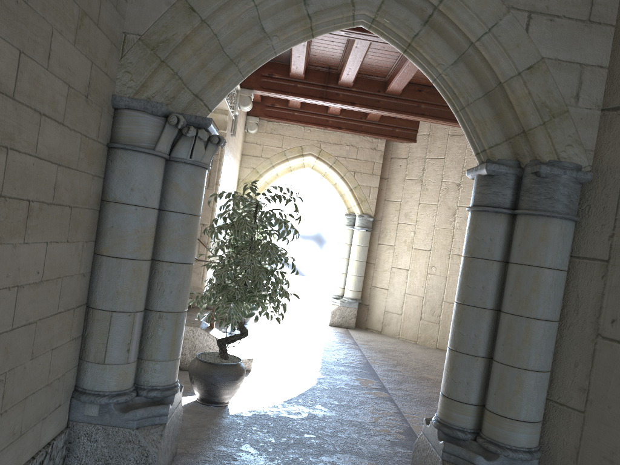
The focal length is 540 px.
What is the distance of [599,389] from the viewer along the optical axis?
233 centimetres

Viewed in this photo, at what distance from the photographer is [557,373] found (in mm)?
2505

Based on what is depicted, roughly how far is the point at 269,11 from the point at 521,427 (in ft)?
7.16

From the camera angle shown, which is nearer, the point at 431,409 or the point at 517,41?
the point at 517,41

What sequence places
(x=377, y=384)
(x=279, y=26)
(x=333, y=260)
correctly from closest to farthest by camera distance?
(x=279, y=26)
(x=377, y=384)
(x=333, y=260)

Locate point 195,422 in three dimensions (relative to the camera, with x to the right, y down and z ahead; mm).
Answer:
(-729, 1047, 3408)

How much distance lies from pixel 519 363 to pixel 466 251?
22.8 inches

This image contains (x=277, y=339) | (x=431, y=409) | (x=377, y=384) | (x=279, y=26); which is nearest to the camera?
(x=279, y=26)

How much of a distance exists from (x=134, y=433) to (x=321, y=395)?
2.29 meters

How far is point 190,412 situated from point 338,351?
3.01 meters

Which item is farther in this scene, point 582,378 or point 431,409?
point 431,409

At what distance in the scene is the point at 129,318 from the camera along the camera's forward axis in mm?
2341

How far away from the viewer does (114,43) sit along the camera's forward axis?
2.20 meters

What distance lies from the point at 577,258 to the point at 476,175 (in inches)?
23.9

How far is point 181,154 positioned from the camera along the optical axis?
243 cm

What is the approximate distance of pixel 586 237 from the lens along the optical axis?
246 centimetres

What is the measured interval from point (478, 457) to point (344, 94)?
5019 millimetres

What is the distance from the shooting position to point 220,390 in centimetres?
369

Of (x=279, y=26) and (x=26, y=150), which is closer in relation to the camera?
(x=26, y=150)

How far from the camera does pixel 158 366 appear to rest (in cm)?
249

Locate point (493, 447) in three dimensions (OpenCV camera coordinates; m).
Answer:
(0.83, 0.86, 2.44)

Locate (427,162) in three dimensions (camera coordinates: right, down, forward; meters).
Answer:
(1.73, -1.40, 7.90)

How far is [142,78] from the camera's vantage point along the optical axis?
2.30 m
